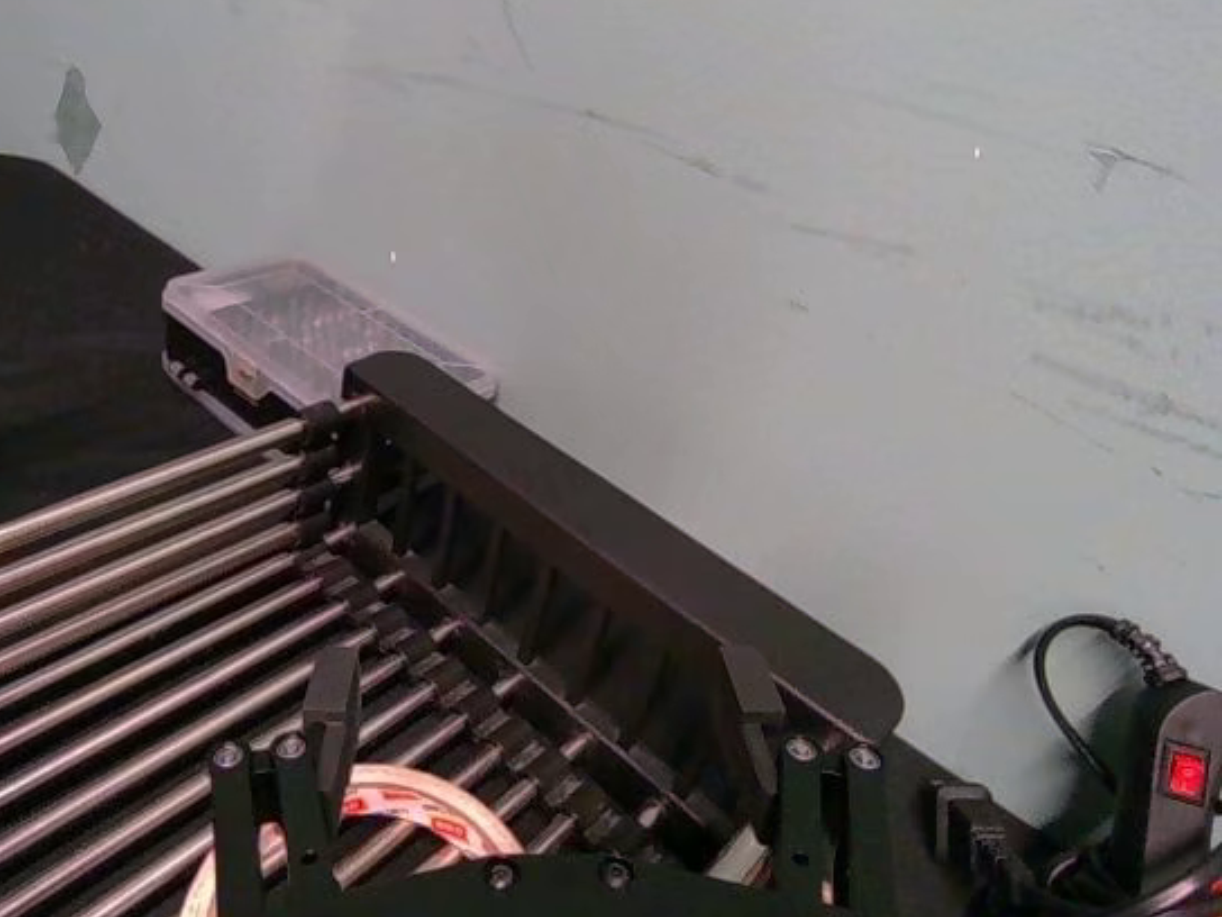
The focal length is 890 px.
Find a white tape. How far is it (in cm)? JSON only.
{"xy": [436, 812], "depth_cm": 25.5}
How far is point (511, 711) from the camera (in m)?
0.306
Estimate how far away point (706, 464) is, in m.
0.364
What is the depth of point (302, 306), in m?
0.450
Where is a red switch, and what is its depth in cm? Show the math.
Position in the image: (1175, 778)
Opposite edges: (1186, 745), (1186, 801)
Apparent size = 801 − 745 = 56 px
True size ≈ 1.5 cm
Depth = focal length × true size ÷ apparent size = 890 × 1.5 ÷ 56 = 23.8 cm
